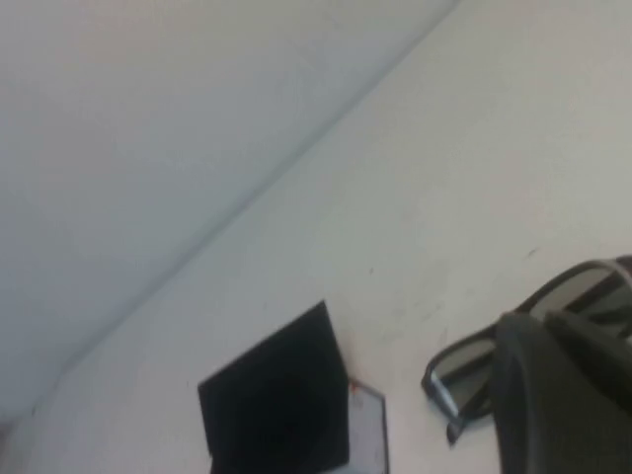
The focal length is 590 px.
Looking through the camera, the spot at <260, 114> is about 754 mm away.
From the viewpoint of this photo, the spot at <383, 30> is 716 mm away.
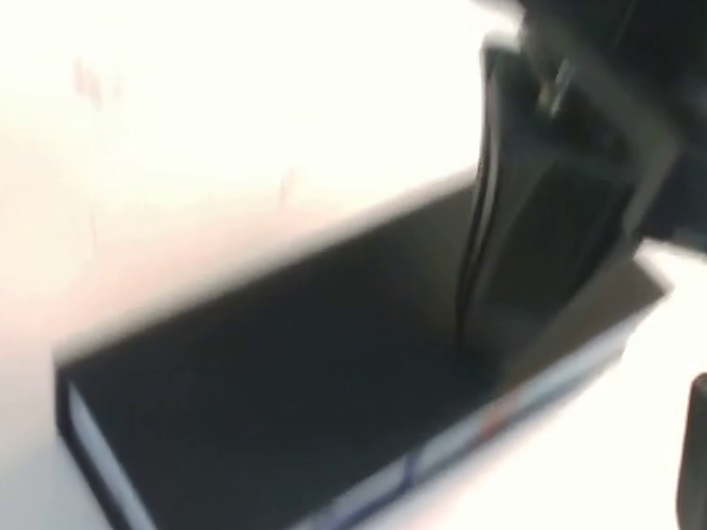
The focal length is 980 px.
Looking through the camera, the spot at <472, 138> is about 369 mm away.
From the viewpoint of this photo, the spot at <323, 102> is 355 mm away.
